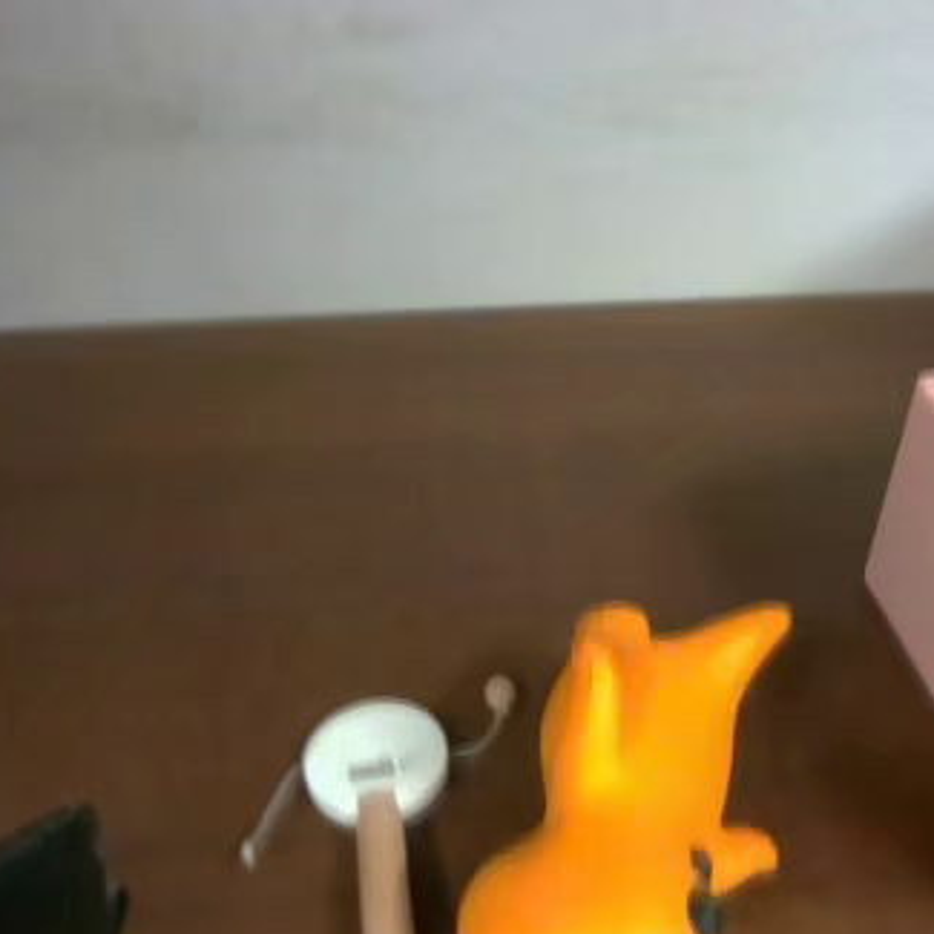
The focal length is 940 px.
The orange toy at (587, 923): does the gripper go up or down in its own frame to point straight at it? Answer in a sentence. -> To aim directly at the orange toy at (587, 923), the end effector must shift, in its own frame, down.
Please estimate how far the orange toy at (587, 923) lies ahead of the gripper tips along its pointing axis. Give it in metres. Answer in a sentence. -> In the pointing direction, the distance still to close between the jaws and the orange toy at (587, 923) is 0.090 m.
